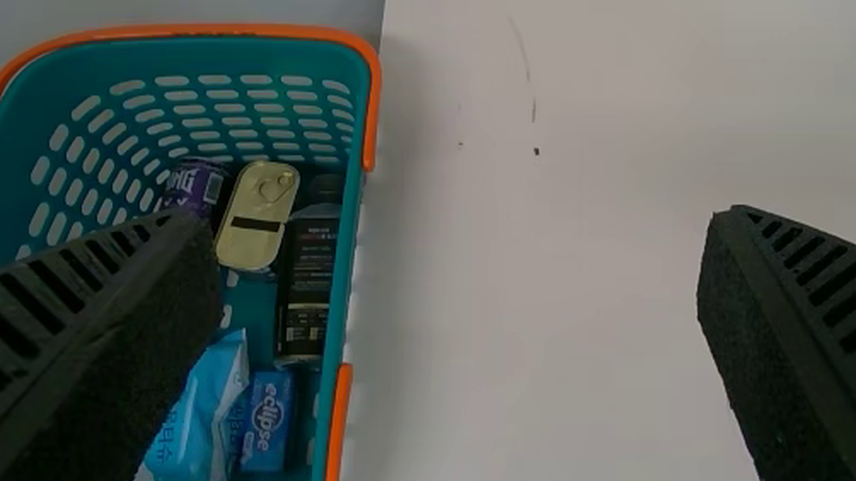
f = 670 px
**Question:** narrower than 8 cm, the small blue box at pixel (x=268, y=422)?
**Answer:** yes

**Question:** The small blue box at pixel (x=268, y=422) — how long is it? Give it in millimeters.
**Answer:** 75 mm

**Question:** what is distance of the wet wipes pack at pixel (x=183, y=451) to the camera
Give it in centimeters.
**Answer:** 49 cm

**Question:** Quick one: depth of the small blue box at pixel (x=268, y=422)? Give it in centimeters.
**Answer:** 52 cm

